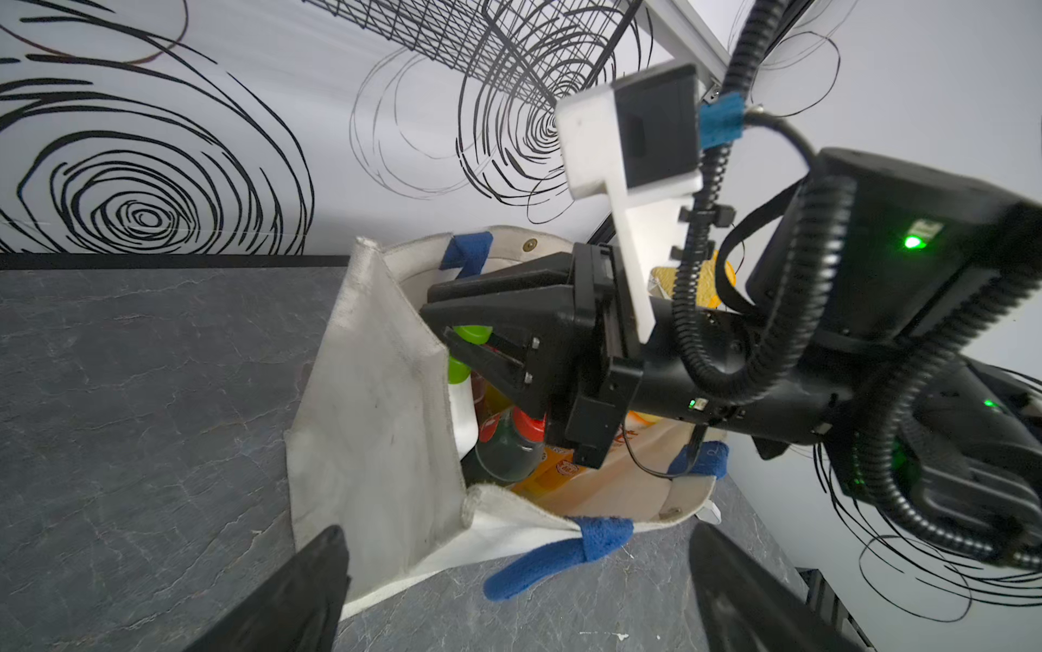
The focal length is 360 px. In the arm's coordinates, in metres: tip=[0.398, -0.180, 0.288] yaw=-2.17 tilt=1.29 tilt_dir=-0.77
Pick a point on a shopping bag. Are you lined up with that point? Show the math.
Shopping bag: at (371, 430)
Going straight down, the gripper lands at: (320, 649)
Gap right in the image ≈ -0.027 m, ignoring height (the point only appears right of the landing spot because of the viewpoint)
Gap up in the image ≈ 0.086 m
Image right, in the arm's axes = (cos(yaw), sin(yaw)) = (cos(-2.17), sin(-2.17)) = (-0.564, -0.826)
Image up, in the arm's axes = (-sin(yaw), cos(yaw)) = (0.826, -0.564)
Move = gap right × image right + gap up × image up = -0.027 × (-0.564, -0.826) + 0.086 × (0.826, -0.564) = (0.086, -0.026) m
New position = tip + move = (0.398, -0.180) + (0.086, -0.026) = (0.484, -0.206) m
Distance to move = √(0.086² + (-0.026)²) = 0.090 m
Lined up (within 0.02 m)? 0.090 ≥ 0.02, so no
